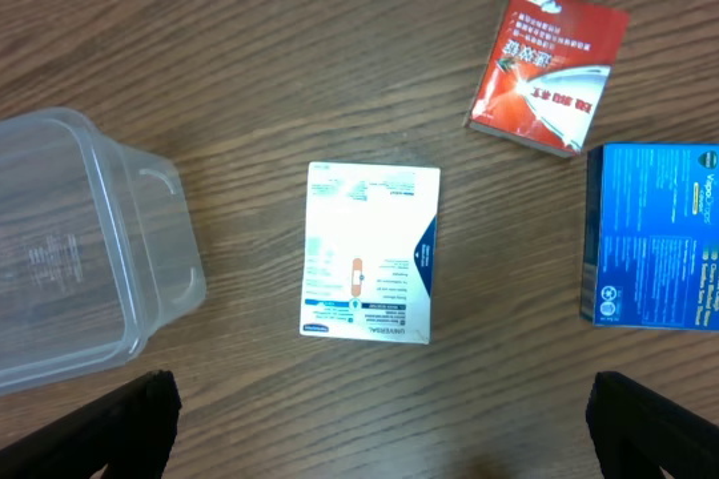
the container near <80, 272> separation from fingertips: 32 centimetres
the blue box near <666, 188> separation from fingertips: 25 centimetres
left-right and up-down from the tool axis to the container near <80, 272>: left 22 centimetres / down 9 centimetres
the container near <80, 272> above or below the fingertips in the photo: above
